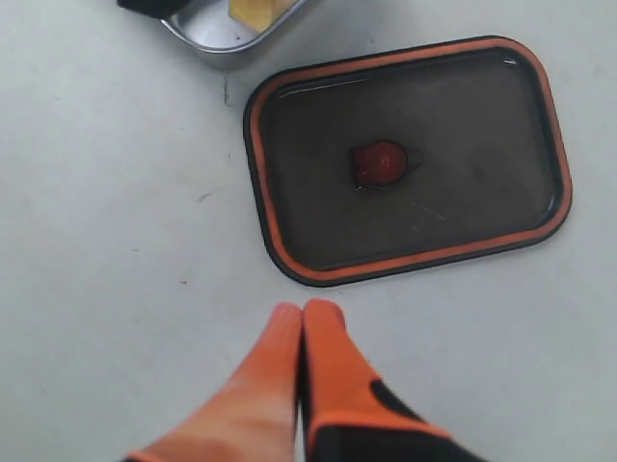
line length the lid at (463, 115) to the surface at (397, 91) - 5 centimetres
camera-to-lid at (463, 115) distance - 35 centimetres
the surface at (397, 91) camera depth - 35 centimetres
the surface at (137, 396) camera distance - 32 centimetres
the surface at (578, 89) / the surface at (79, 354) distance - 40 centimetres
